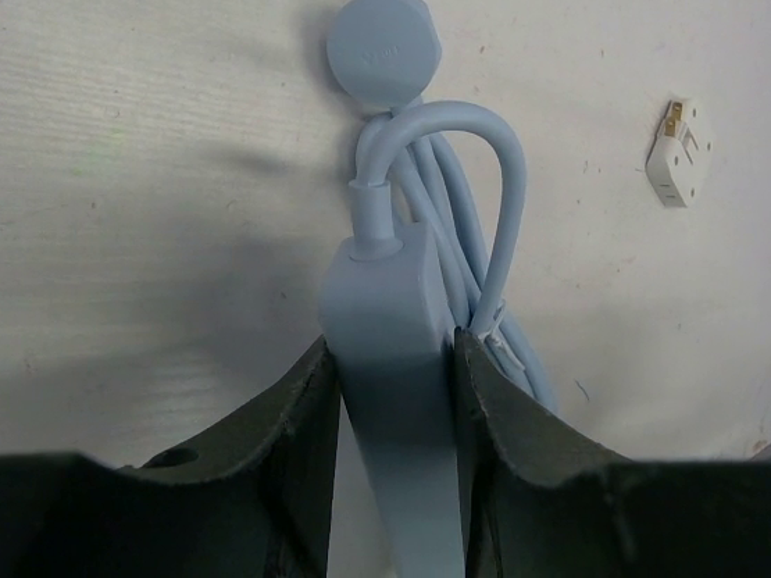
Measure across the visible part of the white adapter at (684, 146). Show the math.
Actual size ≈ 7.3 cm
Endpoints: (664, 204), (699, 104)
Apparent size = √((699 − 664)² + (204 − 104)²) = 106 px
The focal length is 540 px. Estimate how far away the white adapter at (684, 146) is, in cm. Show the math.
Distance from the camera = focal length × actual size ÷ apparent size = 540 × 7.3 ÷ 106 = 37.2 cm
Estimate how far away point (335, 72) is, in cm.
17.8
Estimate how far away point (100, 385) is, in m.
0.15
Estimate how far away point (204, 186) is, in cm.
16.3
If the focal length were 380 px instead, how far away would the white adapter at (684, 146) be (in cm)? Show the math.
Distance from the camera = focal length × actual size ÷ apparent size = 380 × 7.3 ÷ 106 = 26.2 cm
